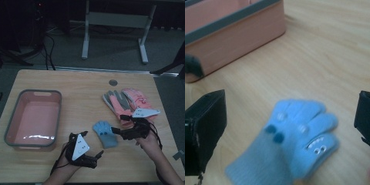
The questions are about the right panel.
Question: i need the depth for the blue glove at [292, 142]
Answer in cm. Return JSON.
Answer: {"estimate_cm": 18.8}

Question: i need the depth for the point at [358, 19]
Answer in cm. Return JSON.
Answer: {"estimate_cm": 36.0}

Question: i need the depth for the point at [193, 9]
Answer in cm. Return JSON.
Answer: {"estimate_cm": 39.9}

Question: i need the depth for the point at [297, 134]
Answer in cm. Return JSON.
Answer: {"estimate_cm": 19.4}

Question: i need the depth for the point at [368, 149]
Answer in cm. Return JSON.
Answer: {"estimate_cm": 18.1}

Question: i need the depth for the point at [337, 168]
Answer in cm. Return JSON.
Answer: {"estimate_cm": 17.4}

